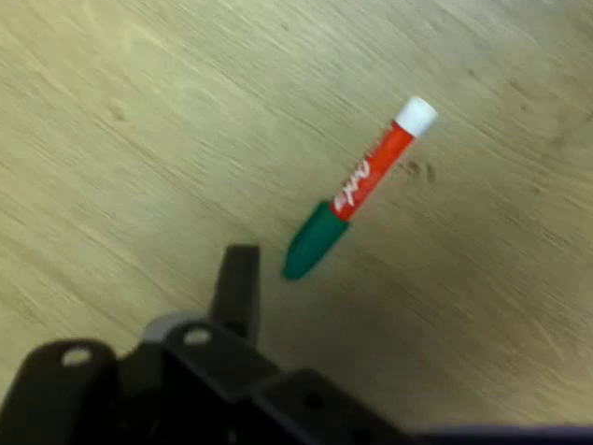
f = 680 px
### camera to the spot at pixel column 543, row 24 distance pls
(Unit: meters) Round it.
0.35 m.

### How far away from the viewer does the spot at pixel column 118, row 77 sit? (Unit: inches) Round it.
16 in.

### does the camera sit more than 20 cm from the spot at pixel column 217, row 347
Nope.

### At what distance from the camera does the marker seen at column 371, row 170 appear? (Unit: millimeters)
389 mm.

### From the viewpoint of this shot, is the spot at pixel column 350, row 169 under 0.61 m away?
Yep.

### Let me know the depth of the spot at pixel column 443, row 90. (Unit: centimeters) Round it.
37 cm.

